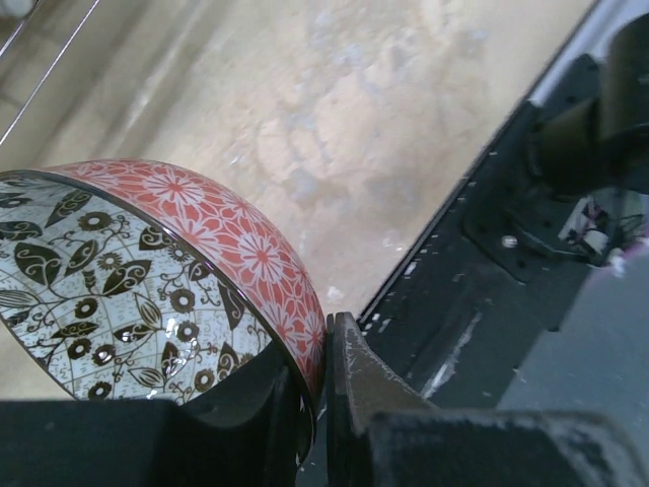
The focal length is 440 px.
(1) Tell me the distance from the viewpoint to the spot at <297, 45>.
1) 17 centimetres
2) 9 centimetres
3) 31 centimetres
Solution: 3
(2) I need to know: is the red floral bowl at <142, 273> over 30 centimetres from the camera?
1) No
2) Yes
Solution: 1
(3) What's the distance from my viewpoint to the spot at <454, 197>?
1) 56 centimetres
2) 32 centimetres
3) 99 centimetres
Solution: 2
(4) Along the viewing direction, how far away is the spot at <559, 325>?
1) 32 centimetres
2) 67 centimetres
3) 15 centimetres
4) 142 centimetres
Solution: 1
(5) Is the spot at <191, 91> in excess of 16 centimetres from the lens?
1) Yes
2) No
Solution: 1
